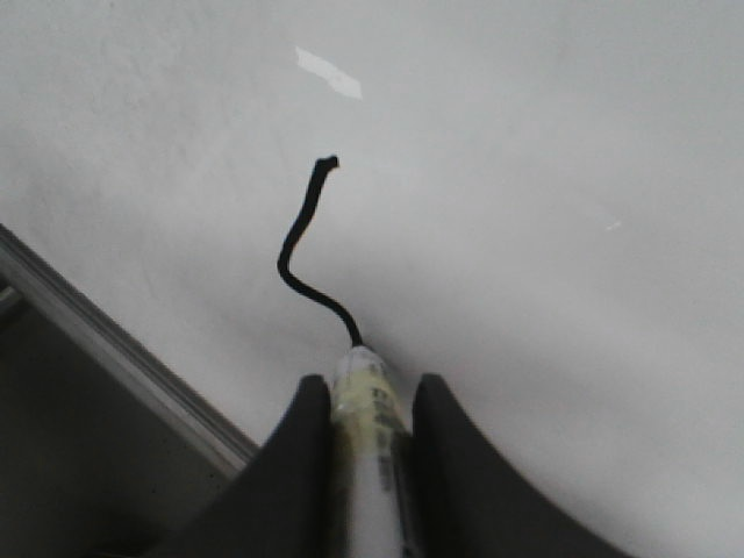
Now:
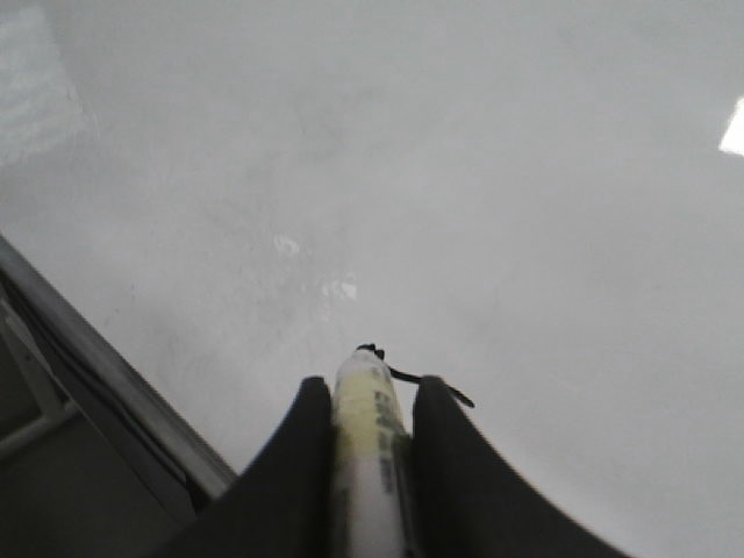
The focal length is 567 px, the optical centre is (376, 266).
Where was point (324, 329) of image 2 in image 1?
[251, 137]
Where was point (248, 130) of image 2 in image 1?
out of view
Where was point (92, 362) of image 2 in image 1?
out of view
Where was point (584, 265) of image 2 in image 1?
out of view
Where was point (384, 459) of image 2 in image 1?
moved
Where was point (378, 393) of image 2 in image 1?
moved
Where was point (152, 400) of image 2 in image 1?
[34, 268]
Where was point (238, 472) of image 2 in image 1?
[165, 362]
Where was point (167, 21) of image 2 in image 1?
out of view
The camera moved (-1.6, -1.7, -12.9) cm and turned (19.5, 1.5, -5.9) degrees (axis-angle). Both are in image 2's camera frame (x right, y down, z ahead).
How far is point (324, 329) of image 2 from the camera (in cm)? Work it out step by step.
Match in image 1: (251, 137)
Lens distortion: small
Corrected for the turn = (251, 137) rotated by (-19.5, -1.5, 5.9) degrees = (242, 319)
Shift in x = 242 - 324 = -82 px
Pixels from centre = 242 - 376 = -134 px
Depth = (focal length × move right - pixels from centre × move ahead) / shift = (567 × (-1.6) - (-134) × (-12.9)) / (-82) = (-907.2 - 1728.6) / (-82) = -2635.8 / (-82) = 32.1 cm
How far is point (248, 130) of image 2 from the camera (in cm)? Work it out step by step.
Match in image 1: out of view, so can't triangulate
Depth ≈ 36.8 cm
